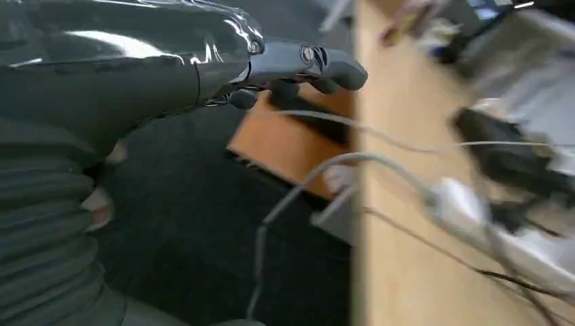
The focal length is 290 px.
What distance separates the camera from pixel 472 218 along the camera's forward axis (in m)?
0.286

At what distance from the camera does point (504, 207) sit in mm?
298

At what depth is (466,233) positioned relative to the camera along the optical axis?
11.59 inches
